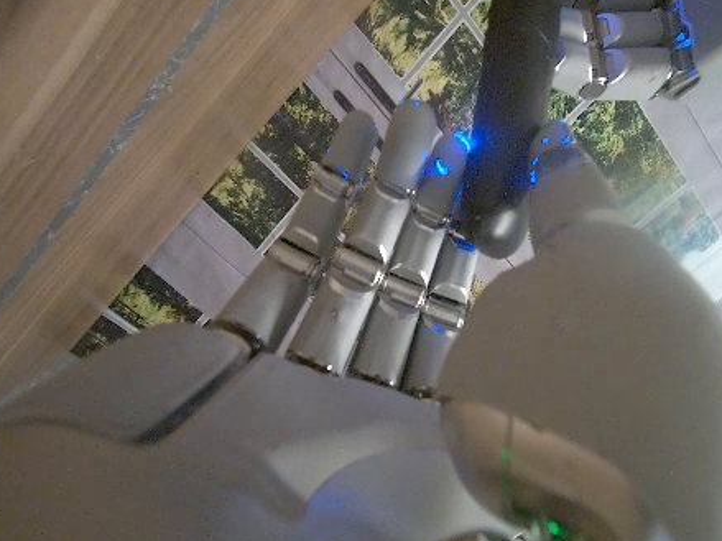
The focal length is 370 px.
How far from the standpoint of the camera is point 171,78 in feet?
1.06

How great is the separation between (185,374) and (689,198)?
0.69m

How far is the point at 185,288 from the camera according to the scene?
2.213 ft

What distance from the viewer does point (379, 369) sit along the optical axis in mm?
109

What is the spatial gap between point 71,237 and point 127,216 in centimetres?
6.2

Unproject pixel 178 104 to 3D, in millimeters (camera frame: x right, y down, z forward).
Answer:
(-152, -131, 362)

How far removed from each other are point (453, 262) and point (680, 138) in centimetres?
57.9

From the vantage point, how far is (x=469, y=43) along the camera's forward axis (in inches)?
19.48

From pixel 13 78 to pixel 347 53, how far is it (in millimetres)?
380

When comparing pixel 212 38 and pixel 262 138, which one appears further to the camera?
pixel 262 138

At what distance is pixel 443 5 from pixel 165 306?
60.9cm

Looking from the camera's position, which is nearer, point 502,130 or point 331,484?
point 331,484

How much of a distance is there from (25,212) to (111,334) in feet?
1.51

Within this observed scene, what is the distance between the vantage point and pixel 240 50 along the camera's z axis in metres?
0.37

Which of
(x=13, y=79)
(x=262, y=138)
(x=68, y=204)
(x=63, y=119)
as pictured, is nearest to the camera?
(x=13, y=79)

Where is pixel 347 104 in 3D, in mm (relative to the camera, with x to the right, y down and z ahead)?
(-12, -214, 541)

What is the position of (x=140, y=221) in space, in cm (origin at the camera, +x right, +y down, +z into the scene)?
(-25.5, -5.2, 50.2)

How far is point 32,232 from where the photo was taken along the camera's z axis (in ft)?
1.15

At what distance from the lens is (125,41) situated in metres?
0.26

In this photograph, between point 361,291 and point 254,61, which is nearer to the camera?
point 361,291

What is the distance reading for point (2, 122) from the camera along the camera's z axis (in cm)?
24.6

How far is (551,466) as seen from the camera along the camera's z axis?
4.6 cm

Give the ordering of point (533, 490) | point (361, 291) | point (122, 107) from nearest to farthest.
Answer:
point (533, 490), point (361, 291), point (122, 107)
